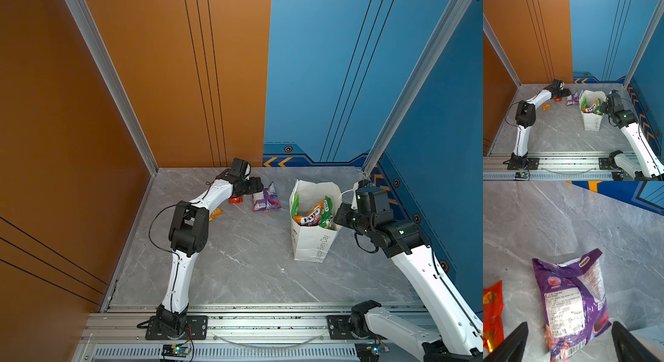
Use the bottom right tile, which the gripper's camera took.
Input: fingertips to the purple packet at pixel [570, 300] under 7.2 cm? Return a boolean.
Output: True
